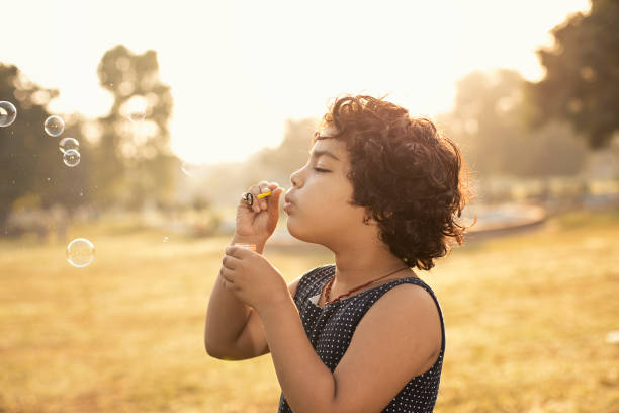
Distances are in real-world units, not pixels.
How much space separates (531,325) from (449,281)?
4.20 meters

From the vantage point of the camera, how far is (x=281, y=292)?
1566mm

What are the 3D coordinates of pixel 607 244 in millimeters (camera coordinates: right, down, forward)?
(8235, 1049, 15766)

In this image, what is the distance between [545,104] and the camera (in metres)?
15.9

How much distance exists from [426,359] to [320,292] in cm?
51

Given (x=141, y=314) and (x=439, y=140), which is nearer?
(x=439, y=140)

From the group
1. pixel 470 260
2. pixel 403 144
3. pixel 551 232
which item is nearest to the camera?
pixel 403 144

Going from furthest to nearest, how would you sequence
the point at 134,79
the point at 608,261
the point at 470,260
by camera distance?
1. the point at 470,260
2. the point at 608,261
3. the point at 134,79

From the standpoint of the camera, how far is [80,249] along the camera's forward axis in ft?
10.6

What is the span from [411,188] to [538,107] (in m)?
16.0

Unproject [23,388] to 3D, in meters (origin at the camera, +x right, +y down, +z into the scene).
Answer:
(-2.92, 1.86, 5.84)

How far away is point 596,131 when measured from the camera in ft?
49.6

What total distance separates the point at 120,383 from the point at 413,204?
5114mm

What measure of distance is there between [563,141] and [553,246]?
32408 mm

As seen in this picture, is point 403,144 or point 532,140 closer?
point 403,144

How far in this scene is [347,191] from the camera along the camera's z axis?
171cm

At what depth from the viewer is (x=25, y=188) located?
18.3 ft

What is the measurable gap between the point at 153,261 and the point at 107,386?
1340cm

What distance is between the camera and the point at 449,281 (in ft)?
37.8

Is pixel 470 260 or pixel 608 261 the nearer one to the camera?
pixel 608 261

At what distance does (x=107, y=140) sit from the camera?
4459 centimetres

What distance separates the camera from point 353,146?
1732 mm

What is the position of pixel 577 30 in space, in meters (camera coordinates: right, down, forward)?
(6.46, -4.24, 13.77)
